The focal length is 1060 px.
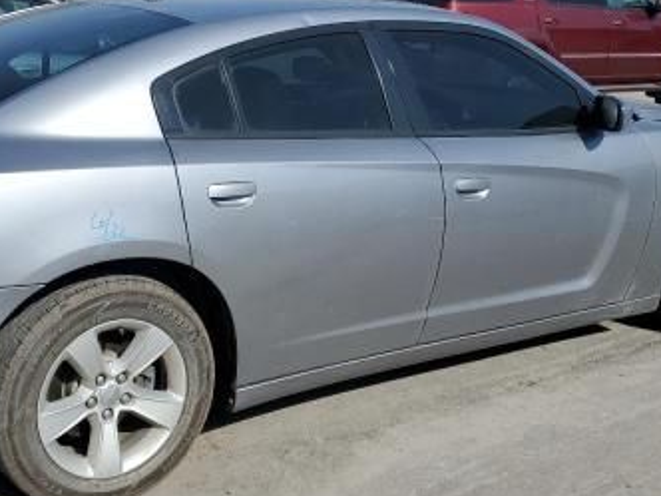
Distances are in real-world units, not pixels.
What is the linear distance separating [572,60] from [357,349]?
9.16 meters

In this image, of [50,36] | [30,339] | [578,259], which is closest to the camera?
[30,339]

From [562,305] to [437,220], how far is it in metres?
0.88

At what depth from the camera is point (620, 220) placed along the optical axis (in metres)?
4.50

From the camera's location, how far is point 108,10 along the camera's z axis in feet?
12.8

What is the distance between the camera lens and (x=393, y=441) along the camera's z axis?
384 cm

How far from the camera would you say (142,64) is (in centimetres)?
333

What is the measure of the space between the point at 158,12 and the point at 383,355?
1.48 meters

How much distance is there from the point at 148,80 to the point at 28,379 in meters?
1.00

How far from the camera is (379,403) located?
4158 millimetres

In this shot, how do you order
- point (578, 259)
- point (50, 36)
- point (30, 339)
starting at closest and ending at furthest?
point (30, 339)
point (50, 36)
point (578, 259)

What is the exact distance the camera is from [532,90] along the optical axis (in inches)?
174

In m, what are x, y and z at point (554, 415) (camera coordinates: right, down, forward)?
(0.84, 0.63, 4.14)

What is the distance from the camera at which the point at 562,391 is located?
4.38m

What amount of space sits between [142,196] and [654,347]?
2.80 meters

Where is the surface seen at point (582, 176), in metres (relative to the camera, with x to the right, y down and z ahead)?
(0.99, -0.28, 4.31)

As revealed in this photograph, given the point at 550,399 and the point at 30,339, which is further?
the point at 550,399

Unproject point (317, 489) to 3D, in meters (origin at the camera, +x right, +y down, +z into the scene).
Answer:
(-0.04, 0.78, 3.47)

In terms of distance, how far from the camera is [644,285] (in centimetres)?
478

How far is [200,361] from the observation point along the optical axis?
3.34 metres

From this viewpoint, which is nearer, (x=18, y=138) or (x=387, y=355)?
(x=18, y=138)

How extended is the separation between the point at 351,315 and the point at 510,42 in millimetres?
1411
